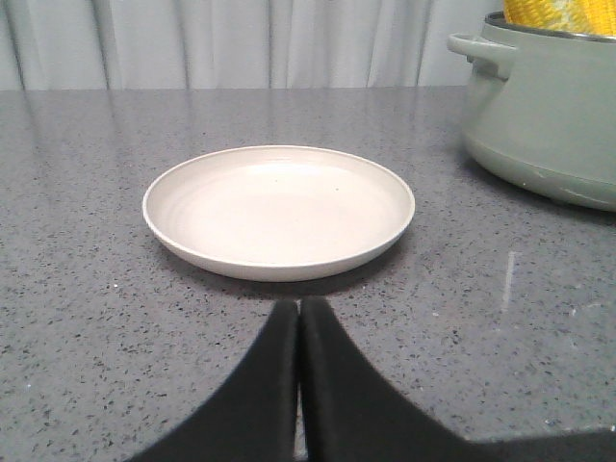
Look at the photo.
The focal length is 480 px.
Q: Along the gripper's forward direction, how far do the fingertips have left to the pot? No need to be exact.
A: 10 inches
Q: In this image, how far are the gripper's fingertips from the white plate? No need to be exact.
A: 10 inches
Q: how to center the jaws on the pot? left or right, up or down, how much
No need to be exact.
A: right by 7 inches, up by 0 inches
